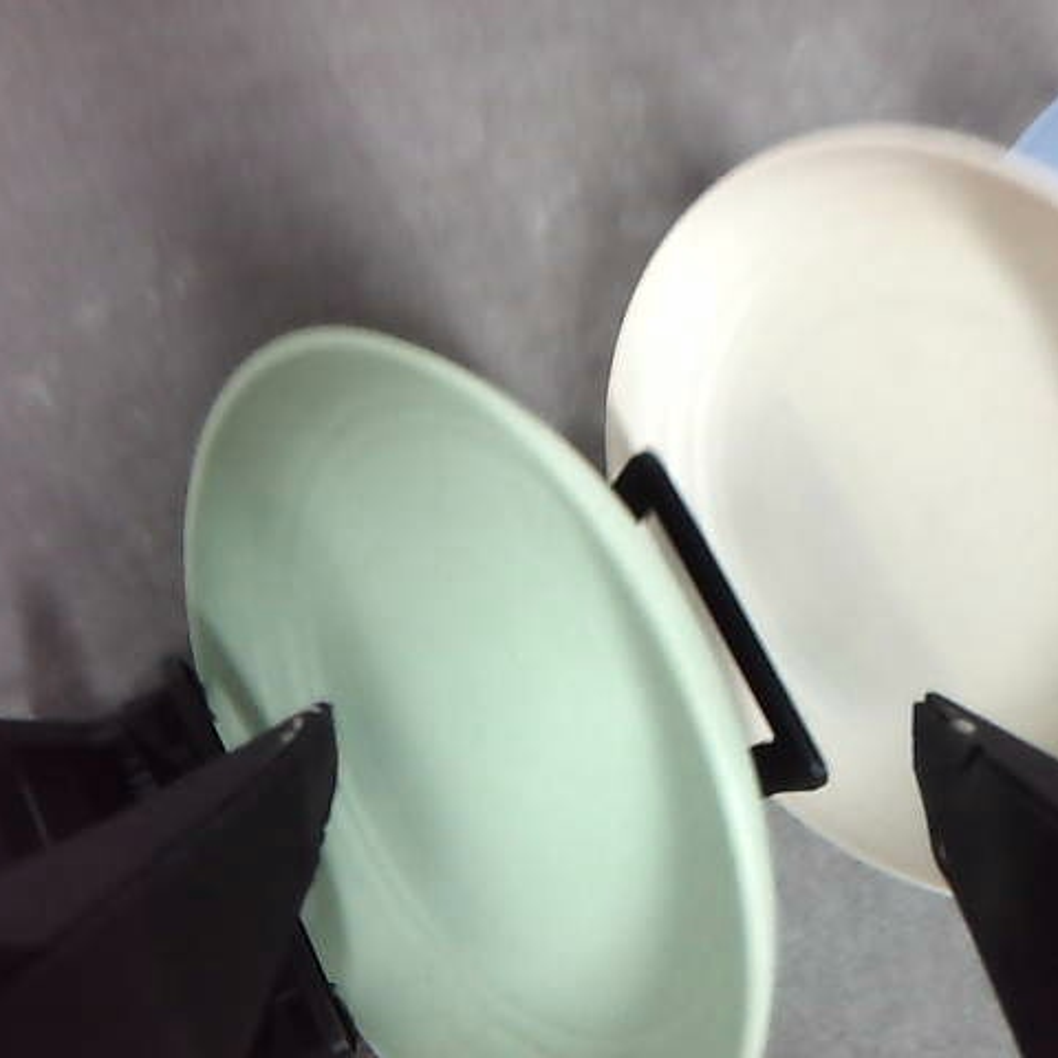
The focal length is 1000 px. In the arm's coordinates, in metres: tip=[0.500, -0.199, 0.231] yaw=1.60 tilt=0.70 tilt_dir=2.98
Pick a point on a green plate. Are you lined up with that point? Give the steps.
Green plate: at (545, 880)
Where the gripper would land if lowered straight down: (562, 785)
Gap right in the picture ≈ -0.002 m
Gap up in the picture ≈ -0.019 m
Picture right, in the arm's axes = (cos(yaw), sin(yaw)) = (cos(1.60), sin(1.60)) = (-0.029, 1.000)
Picture up, in the arm's axes = (-sin(yaw), cos(yaw)) = (-1.000, -0.029)
Move = gap right * picture right + gap up * picture up = -0.002 * (-0.029, 1.000) + (-0.019) * (-1.000, -0.029) = (0.019, -0.001) m
Goal = tip + move = (0.500, -0.199) + (0.019, -0.001) = (0.519, -0.200) m
Length of the move = sqrt(0.019^2 + (-0.001)^2) = 0.019 m
Lined up (within 0.02 m)? 0.019 < 0.02, so yes
